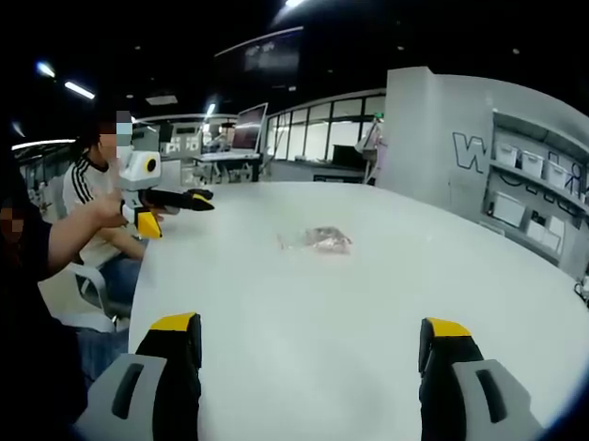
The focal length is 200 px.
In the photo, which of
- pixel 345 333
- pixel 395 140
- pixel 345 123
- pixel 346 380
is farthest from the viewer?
pixel 345 123

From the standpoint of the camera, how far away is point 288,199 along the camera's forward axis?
0.649 meters

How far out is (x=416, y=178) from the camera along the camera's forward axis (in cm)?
239.9

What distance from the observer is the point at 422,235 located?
44.9 cm

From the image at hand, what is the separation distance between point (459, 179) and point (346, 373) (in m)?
2.749

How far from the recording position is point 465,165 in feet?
5.695

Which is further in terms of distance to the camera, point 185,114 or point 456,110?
point 185,114

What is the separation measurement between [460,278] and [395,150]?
2933mm

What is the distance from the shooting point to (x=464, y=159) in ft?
5.696

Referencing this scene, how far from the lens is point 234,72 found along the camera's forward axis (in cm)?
326.8

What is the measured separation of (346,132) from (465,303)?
4491 mm

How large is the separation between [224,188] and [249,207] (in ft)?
0.978

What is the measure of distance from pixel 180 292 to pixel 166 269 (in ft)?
0.190

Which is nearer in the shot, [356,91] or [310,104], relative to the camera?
[356,91]

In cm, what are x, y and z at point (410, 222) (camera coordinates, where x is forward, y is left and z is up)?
(54.3, -35.8, -0.4)

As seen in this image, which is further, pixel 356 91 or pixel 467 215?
pixel 356 91

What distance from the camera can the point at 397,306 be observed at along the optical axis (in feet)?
0.649

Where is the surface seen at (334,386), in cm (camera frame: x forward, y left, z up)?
(10.8, -2.8, -12.4)

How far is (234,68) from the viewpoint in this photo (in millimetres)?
3121

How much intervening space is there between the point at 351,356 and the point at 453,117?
3.035 meters

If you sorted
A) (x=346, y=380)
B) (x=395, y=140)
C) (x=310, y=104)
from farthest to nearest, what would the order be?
1. (x=310, y=104)
2. (x=395, y=140)
3. (x=346, y=380)

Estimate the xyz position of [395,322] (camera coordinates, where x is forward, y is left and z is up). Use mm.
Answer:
(173, -107, -109)

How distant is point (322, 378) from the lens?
0.378 ft
